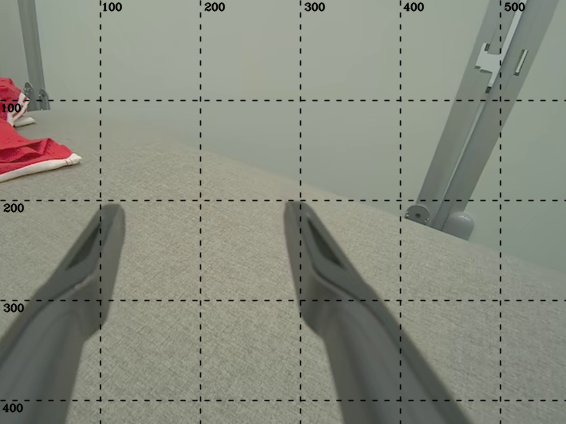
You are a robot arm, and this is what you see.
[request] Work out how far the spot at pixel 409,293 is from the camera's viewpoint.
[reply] about 0.320m
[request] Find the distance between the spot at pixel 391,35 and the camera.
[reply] about 0.637m
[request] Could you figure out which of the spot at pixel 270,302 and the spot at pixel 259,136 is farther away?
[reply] the spot at pixel 259,136
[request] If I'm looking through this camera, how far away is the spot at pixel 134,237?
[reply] about 0.309m
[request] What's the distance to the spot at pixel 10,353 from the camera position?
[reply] about 0.061m
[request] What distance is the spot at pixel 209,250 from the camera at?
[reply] about 0.313m
